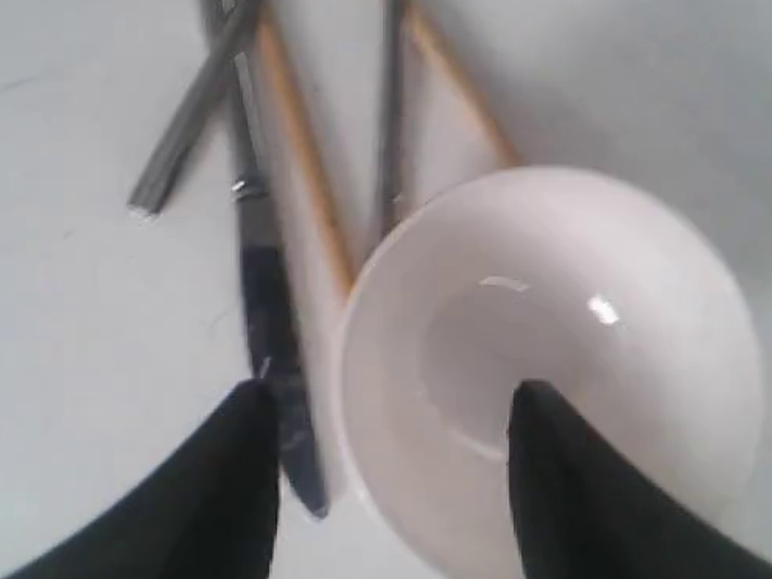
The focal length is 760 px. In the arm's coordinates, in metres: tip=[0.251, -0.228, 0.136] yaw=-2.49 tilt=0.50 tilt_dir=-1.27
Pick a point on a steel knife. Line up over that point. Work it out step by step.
Steel knife: pixel (271, 330)
Going straight down, the gripper lands at: (339, 390)
Gap right in the picture ≈ -0.015 m
Gap up in the picture ≈ 0.014 m
Picture right, in the arm's axes = (cos(yaw), sin(yaw)) = (cos(-2.49), sin(-2.49)) = (-0.795, -0.606)
Picture up, in the arm's axes = (-sin(yaw), cos(yaw)) = (0.606, -0.795)
Move = gap right × picture right + gap up × picture up = -0.015 × (-0.795, -0.606) + 0.014 × (0.606, -0.795) = (0.020, -0.002) m
Target = tip + move = (0.251, -0.228) + (0.020, -0.002) = (0.271, -0.230) m
Distance to move = √(0.020² + (-0.002)²) = 0.02010 m
Lined up to begin with (within 0.02 m)? 0.02010 ≥ 0.02, so no
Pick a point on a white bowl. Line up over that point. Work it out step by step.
White bowl: pixel (559, 361)
Going straight down, the gripper lands at: (339, 390)
Gap right in the picture ≈ 0.070 m
Gap up in the picture ≈ 0.004 m
Picture right, in the arm's axes = (cos(yaw), sin(yaw)) = (cos(-2.49), sin(-2.49)) = (-0.795, -0.606)
Picture up, in the arm's axes = (-sin(yaw), cos(yaw)) = (0.606, -0.795)
Move = gap right × picture right + gap up × picture up = 0.070 × (-0.795, -0.606) + 0.004 × (0.606, -0.795) = (-0.053, -0.046) m
Target = tip + move = (0.251, -0.228) + (-0.053, -0.046) = (0.198, -0.274) m
Distance to move = √((-0.053)² + (-0.046)²) = 0.070 m
Lined up to begin with (within 0.02 m)? 0.070 ≥ 0.02, so no
